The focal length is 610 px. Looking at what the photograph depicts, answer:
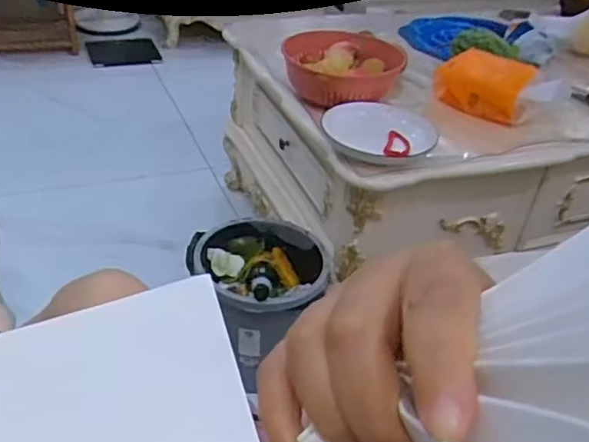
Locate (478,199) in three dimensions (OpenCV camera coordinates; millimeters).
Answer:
(359, -42, 1212)

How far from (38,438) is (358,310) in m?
0.395

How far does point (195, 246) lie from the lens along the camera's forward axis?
48.29 inches

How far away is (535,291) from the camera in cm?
19.6

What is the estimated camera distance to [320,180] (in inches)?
52.20

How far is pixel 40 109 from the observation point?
8.225 ft

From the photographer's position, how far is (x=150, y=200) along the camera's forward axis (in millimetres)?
2046

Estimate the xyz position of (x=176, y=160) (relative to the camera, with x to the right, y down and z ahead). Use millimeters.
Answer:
(-429, -220, 2203)

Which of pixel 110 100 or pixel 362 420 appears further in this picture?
pixel 110 100

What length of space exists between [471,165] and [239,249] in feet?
1.638

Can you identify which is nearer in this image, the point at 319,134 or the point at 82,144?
the point at 319,134

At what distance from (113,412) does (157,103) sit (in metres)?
2.203

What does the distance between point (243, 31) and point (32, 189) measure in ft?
2.996

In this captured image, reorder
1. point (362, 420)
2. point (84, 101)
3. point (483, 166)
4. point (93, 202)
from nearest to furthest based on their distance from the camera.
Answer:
point (362, 420) → point (483, 166) → point (93, 202) → point (84, 101)

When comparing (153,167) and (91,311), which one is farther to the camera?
(153,167)

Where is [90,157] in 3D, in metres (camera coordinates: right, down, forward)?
(-0.766, -0.240, 2.273)

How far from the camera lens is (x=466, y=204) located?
123.2 centimetres

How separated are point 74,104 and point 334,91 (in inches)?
66.94

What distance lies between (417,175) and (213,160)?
115.8cm

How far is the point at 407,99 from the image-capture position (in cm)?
145.4

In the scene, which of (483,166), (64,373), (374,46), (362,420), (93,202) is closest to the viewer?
(362,420)

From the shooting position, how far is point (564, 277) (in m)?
0.192

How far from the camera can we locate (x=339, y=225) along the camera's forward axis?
50.45 inches
